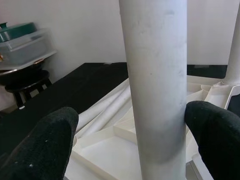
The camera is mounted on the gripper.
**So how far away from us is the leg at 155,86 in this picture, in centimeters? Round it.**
8

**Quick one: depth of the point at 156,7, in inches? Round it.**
3

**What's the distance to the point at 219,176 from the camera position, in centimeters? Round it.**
7

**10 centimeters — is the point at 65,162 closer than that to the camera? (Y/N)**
Y.

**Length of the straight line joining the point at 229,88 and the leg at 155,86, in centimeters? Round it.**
43

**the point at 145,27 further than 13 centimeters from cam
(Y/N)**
N.

